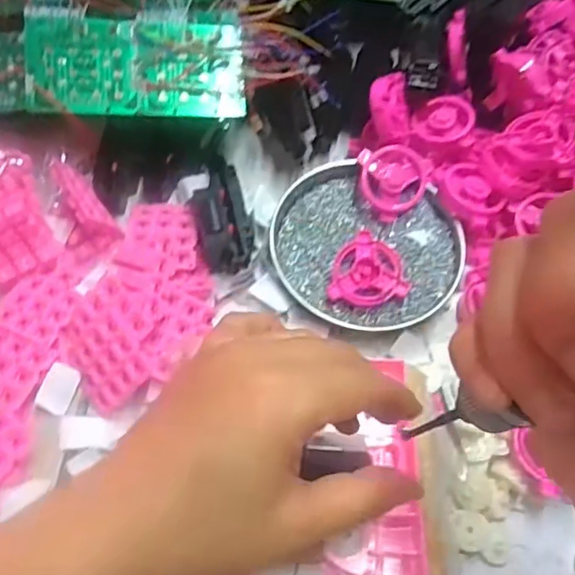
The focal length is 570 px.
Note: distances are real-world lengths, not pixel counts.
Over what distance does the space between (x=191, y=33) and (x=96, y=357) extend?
0.773 feet

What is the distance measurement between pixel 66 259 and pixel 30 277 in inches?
1.03

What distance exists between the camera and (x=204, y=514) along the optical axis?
0.602 ft

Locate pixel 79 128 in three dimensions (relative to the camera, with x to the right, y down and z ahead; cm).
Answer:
(-14.3, -10.9, 38.9)

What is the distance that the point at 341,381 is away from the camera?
0.21 metres

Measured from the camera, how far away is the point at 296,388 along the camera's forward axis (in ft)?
0.63

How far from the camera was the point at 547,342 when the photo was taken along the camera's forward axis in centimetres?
13.4

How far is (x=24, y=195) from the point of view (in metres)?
0.38

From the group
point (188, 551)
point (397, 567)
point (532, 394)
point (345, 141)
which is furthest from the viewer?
point (345, 141)

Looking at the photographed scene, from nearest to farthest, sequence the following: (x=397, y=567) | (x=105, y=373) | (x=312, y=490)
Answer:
(x=312, y=490) → (x=397, y=567) → (x=105, y=373)

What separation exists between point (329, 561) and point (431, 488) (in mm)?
69

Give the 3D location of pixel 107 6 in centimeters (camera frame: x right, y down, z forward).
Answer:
(-13.1, -20.4, 41.1)

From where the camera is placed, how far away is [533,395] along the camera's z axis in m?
0.14

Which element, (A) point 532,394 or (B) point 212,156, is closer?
(A) point 532,394

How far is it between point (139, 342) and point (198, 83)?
0.19 m

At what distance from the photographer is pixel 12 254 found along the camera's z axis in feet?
1.23

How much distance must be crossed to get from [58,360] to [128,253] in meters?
0.08

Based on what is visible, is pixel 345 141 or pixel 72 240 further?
pixel 345 141

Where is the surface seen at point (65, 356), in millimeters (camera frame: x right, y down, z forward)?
(-144, 45, 367)

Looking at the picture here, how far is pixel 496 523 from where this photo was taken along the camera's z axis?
0.34m

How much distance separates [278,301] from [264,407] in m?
0.20

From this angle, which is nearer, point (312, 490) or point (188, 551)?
point (188, 551)

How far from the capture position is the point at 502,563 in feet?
1.12
